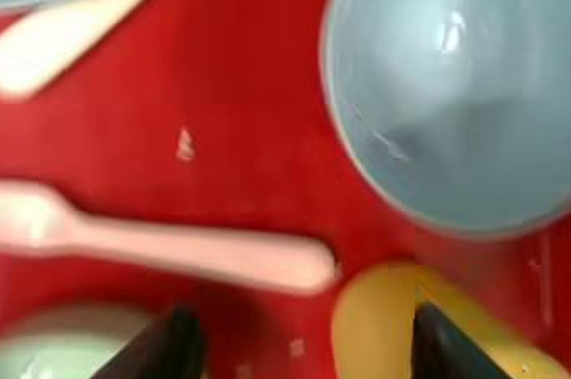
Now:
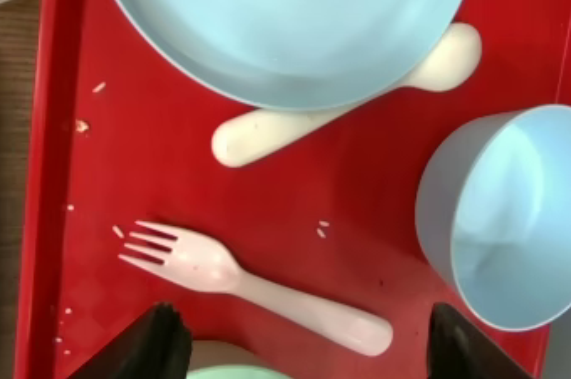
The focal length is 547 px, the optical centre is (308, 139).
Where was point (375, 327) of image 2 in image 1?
[298, 253]
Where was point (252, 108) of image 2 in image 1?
[22, 12]
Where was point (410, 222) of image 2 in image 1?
[317, 107]
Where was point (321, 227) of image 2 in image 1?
[184, 138]
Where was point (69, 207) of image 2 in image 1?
out of view
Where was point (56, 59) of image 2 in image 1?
out of view
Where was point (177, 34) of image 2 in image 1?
out of view
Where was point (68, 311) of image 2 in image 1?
out of view
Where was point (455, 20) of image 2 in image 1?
out of view
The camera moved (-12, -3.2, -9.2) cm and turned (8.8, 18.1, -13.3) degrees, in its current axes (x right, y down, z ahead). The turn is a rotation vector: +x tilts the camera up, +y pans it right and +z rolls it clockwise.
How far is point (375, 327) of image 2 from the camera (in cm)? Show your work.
Match in image 1: (298, 253)
Lens distortion: small
Without the rotation = (298, 253) rotated by (-8.8, -18.1, 13.3) degrees = (74, 328)
Disparity in x = 74 − 375 = -301 px
Pixels from centre = 74 − 308 = -234 px
Depth = (focal length × move right − pixels from centre × move ahead) / disparity = (547 × (-12) − (-234) × (-9.2)) / (-301) = (-6564 − 2152.8) / (-301) = -8716.8 / (-301) = 29.0 cm
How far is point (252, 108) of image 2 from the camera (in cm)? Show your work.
Match in image 1: (22, 12)
Lens distortion: small
Without the rotation = (22, 12) rotated by (-8.8, -18.1, 13.3) degrees = (-193, -19)
Disparity in x = -193 − 252 = -445 px
Pixels from centre = -193 − 308 = -501 px
Depth = (focal length × move right − pixels from centre × move ahead) / disparity = (547 × (-12) − (-501) × (-9.2)) / (-445) = (-6564 − 4609.2) / (-445) = -11173.2 / (-445) = 25.1 cm
